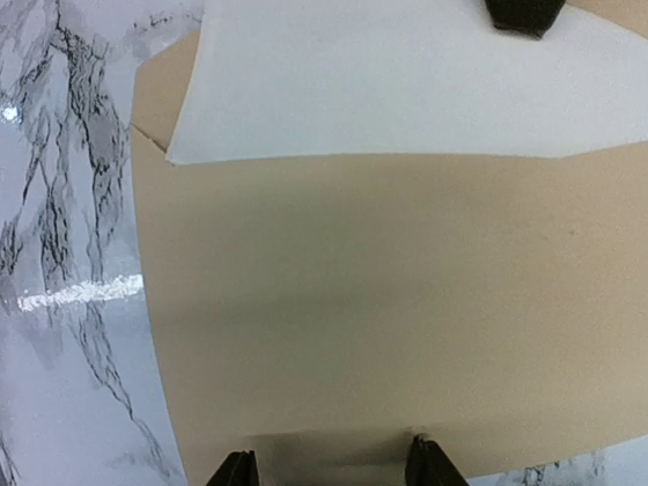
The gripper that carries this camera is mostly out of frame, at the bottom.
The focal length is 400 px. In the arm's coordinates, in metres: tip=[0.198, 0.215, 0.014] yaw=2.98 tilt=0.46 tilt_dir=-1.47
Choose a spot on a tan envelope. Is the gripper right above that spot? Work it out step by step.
Tan envelope: at (500, 306)
Spot straight below the gripper: (329, 461)
Error right in the picture ≈ 0.043 m
Error up in the picture ≈ 0.041 m
Picture right, in the arm's axes = (cos(yaw), sin(yaw)) = (cos(2.98), sin(2.98)) = (-0.987, 0.161)
Picture up, in the arm's axes = (-sin(yaw), cos(yaw)) = (-0.161, -0.987)
Move = error right × picture right + error up × picture up = 0.043 × (-0.987, 0.161) + 0.041 × (-0.161, -0.987) = (-0.049, -0.034) m
Goal = tip + move = (0.198, 0.215) + (-0.049, -0.034) = (0.149, 0.181) m
Distance to move = √((-0.049)² + (-0.034)²) = 0.060 m
Lined up (within 0.02 m)? 0.060 ≥ 0.02, so no
